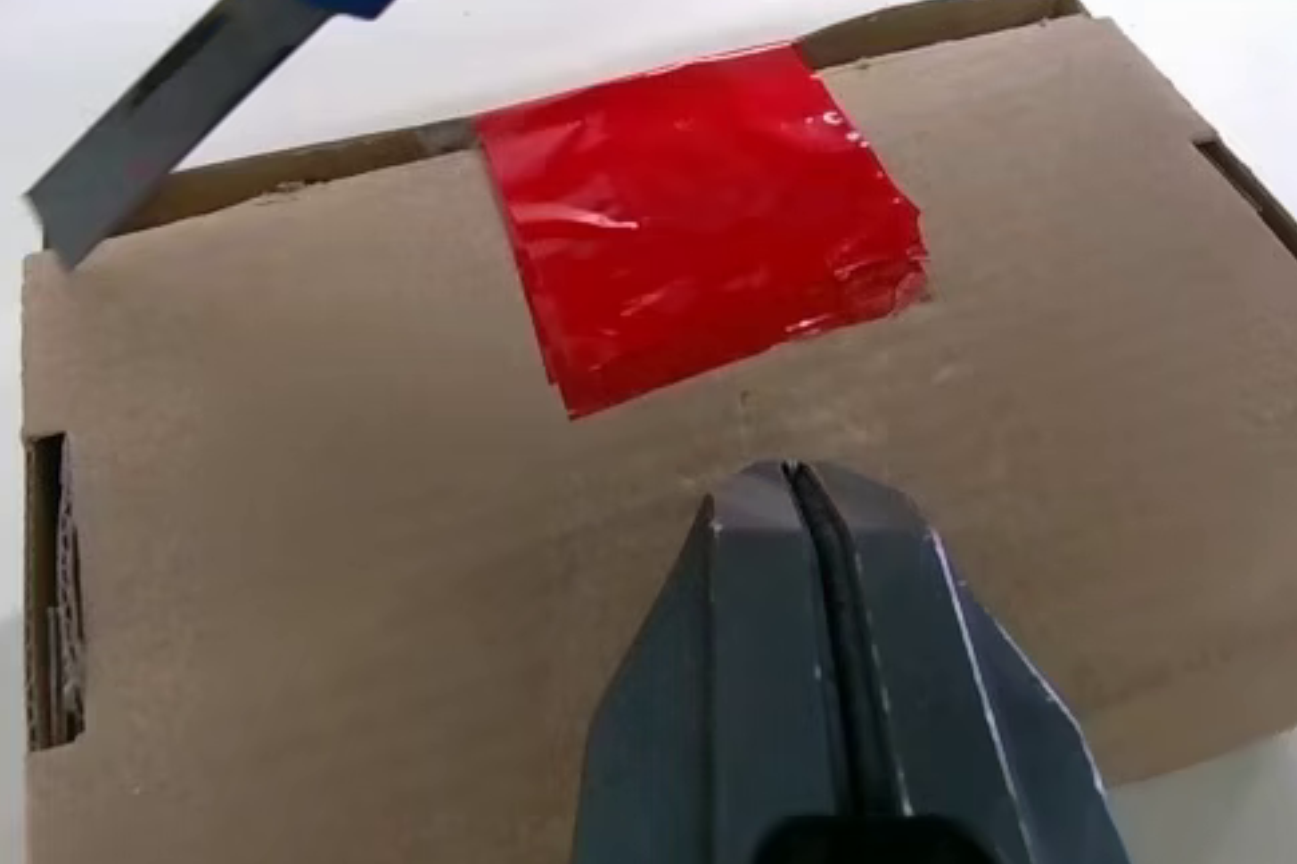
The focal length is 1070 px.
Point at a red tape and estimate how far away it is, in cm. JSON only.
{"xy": [701, 215], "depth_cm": 12.6}
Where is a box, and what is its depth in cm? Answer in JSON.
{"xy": [346, 579], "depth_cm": 10.0}
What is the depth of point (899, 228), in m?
0.125
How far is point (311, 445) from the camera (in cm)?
11.0
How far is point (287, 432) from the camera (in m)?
0.111
